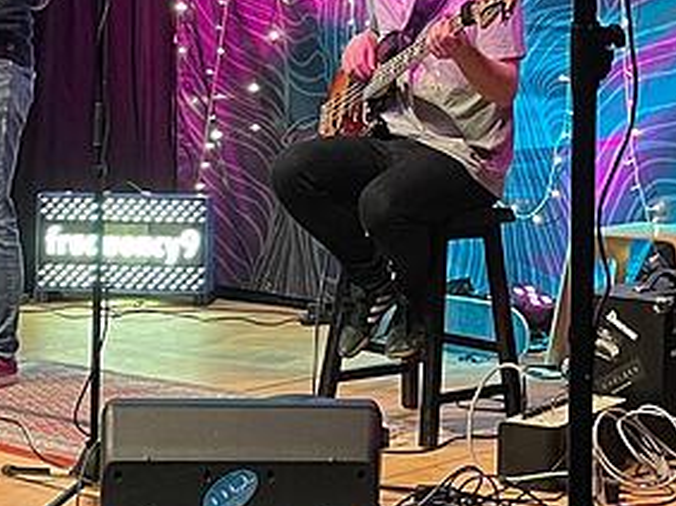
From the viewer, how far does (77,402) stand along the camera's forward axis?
4412mm

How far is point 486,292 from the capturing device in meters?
6.17

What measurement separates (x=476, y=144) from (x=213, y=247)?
280 centimetres

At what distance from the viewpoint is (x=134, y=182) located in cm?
706

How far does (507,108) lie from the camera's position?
4.18 m

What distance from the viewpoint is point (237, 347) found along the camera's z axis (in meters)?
5.81

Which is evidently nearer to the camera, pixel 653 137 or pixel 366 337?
pixel 366 337

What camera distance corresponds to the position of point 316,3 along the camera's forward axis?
657cm

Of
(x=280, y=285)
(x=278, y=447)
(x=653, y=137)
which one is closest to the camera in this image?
(x=278, y=447)

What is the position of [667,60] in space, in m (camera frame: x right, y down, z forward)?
(1.00, -0.59, 5.73)

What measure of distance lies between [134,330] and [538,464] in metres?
2.68

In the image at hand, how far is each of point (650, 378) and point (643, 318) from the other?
0.13m

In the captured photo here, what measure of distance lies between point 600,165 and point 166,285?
1706mm

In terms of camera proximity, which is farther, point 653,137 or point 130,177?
point 130,177

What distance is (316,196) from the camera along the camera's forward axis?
4346mm

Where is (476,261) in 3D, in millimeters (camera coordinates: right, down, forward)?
(470, 27, 6362)

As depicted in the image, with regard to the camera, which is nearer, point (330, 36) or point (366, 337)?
point (366, 337)

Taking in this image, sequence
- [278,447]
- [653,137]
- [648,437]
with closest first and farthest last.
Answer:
[278,447] → [648,437] → [653,137]

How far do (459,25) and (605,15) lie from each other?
200cm

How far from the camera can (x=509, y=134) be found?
4.23 meters

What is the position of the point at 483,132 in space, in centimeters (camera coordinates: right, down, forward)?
(33, -27, 419)

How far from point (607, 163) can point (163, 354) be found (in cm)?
151

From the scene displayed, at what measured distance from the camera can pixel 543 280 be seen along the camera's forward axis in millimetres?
6089
